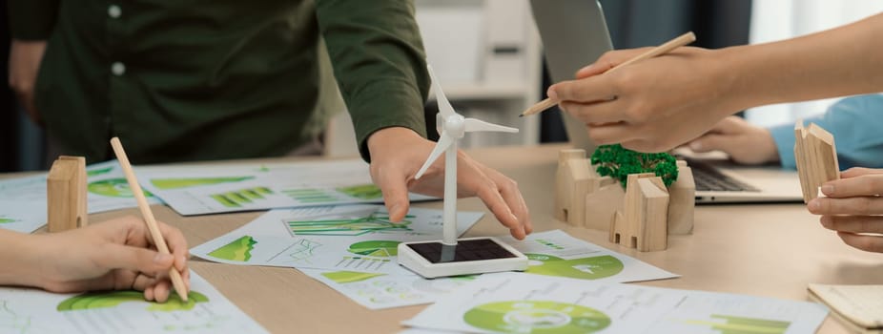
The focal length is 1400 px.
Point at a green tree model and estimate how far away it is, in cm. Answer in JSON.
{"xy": [633, 163], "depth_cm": 128.6}
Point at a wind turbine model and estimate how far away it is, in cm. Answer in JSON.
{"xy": [450, 246], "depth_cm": 115.2}
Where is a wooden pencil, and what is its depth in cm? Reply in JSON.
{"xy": [641, 56], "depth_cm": 115.2}
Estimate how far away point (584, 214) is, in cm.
129.8
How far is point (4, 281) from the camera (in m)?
1.060
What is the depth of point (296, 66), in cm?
176.5
